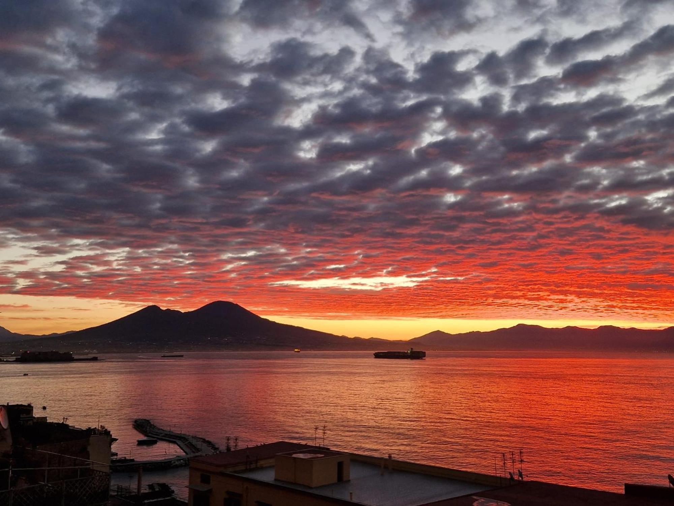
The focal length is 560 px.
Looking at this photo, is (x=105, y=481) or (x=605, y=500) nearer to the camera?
(x=105, y=481)

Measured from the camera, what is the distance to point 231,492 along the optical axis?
107 ft

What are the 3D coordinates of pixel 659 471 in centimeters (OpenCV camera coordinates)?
(3955, 2676, 6925)

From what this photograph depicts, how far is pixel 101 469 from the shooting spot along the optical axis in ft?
138

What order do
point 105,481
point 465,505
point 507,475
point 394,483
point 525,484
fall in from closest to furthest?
point 105,481, point 465,505, point 525,484, point 394,483, point 507,475

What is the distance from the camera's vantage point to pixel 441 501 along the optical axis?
77.2ft

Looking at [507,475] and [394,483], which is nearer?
[394,483]

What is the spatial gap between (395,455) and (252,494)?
4953cm

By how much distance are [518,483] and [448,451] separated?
5347 cm

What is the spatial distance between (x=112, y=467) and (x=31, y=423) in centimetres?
2605

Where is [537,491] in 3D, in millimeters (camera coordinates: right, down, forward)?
(9216, 10953, 25938)

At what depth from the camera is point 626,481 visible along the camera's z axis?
64062 millimetres

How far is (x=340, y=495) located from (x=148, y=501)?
26.0 m

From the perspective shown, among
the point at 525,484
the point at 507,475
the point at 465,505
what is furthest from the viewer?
the point at 507,475

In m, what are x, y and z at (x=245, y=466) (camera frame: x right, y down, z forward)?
(-5.72, 13.38, 35.41)

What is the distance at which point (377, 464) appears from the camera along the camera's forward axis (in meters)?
37.3

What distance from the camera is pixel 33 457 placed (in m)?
33.5

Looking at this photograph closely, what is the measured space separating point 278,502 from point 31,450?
1344 centimetres

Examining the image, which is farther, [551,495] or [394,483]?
[394,483]

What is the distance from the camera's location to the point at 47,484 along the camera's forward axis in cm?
1550

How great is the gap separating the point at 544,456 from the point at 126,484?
5490 cm

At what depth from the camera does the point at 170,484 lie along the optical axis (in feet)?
204

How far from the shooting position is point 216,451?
77.0 meters
